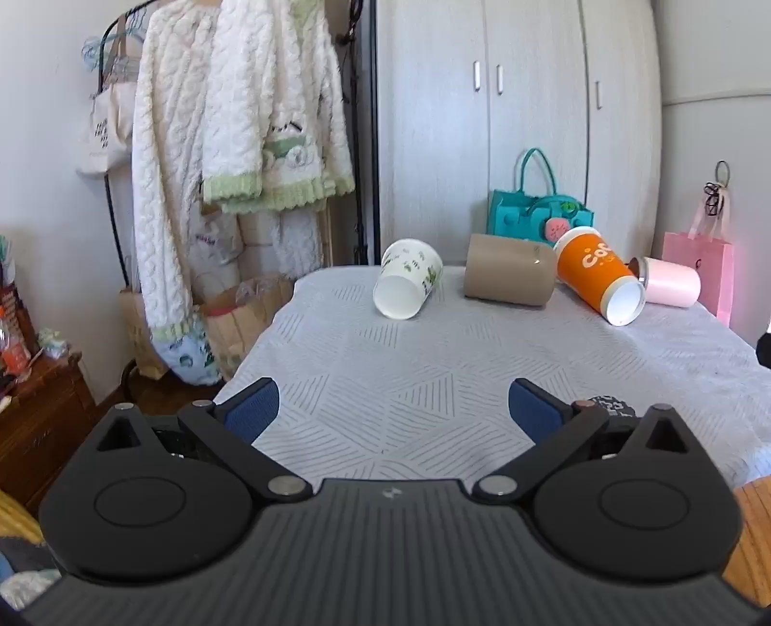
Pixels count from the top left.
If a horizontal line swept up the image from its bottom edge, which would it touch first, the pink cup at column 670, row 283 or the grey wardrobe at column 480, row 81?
the pink cup
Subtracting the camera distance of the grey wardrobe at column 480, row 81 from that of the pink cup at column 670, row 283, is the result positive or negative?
negative
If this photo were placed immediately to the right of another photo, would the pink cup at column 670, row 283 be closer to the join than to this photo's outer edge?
no
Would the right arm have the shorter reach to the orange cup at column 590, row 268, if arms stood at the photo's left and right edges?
yes
